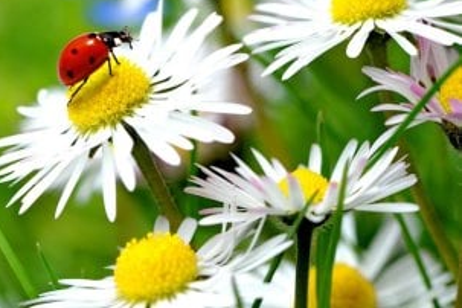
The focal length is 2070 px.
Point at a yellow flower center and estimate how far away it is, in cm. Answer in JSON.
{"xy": [154, 269], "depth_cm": 17.4}
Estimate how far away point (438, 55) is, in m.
0.191
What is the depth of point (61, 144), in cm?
18.8
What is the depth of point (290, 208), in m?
0.171
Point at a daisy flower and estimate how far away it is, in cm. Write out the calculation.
Location: (122, 115)
Edges: (6, 182), (238, 44)
Size in pixels = √((238 - 6)² + (182 - 44)²) = 270 px
Real size ≈ 2.4 cm
Depth = focal length × real size / size in pixels = 2070 × 2.4 / 270 = 18.4 cm
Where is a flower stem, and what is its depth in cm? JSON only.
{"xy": [156, 182], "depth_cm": 18.6}
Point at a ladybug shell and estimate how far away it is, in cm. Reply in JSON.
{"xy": [81, 58], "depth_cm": 19.2}
